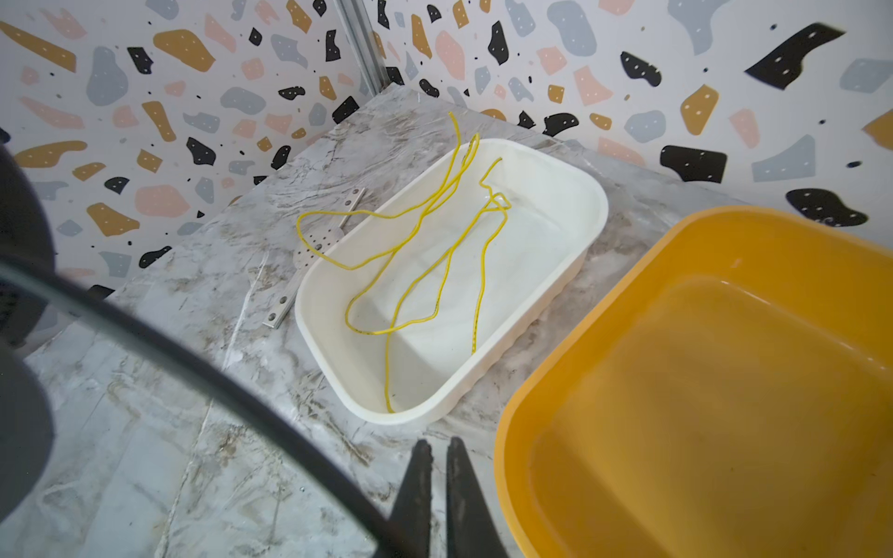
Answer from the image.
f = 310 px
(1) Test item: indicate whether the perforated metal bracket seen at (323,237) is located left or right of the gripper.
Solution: I'm going with left.
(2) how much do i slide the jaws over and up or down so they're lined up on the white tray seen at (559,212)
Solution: Needs 11.5 cm right and 0.6 cm up to point at the white tray.
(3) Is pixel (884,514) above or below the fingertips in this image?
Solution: Pixel (884,514) appears below the fingertips in the image.
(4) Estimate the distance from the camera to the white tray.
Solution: 29.0 cm.
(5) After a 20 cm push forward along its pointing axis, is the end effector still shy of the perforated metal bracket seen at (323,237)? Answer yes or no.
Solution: yes
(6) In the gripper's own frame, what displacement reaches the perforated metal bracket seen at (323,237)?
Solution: In the end effector's own frame, reaching the perforated metal bracket seen at (323,237) takes a move of 13.6 cm left, 4.5 cm down and 30.0 cm forward.
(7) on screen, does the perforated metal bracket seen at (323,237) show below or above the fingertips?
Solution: The perforated metal bracket seen at (323,237) appears above the fingertips in the image.
